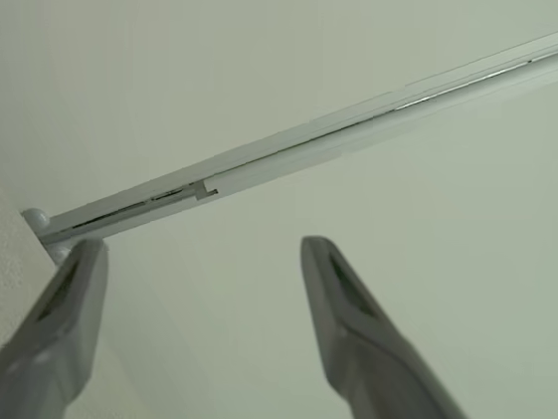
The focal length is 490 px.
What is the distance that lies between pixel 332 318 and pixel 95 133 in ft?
2.206

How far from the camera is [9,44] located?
599 millimetres

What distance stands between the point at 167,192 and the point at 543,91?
23.75 inches

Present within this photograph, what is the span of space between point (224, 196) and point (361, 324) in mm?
702

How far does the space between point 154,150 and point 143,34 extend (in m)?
0.168

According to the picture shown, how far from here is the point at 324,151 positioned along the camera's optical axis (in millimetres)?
773

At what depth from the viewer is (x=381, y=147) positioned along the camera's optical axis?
2.592ft

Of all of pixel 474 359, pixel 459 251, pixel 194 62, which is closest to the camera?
pixel 194 62

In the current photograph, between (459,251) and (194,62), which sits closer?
(194,62)

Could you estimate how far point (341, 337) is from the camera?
0.082 metres

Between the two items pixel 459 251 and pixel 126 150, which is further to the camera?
pixel 459 251

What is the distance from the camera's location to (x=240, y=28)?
0.659 metres

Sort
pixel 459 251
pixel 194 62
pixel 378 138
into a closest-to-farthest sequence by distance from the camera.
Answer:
pixel 194 62
pixel 378 138
pixel 459 251

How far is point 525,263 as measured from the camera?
0.967 m

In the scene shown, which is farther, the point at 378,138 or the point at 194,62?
the point at 378,138

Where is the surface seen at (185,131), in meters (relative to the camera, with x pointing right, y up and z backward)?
(-0.139, 0.116, -0.713)

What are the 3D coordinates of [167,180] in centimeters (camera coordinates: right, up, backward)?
(-17.4, 4.6, -74.6)

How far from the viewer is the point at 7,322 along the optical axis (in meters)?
0.305

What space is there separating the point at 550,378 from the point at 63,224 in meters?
1.089

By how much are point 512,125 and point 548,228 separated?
23.4 centimetres

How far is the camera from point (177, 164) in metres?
0.736

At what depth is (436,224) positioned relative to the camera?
2.890 feet

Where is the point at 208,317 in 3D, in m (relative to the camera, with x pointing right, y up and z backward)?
(-0.131, -0.199, -0.888)
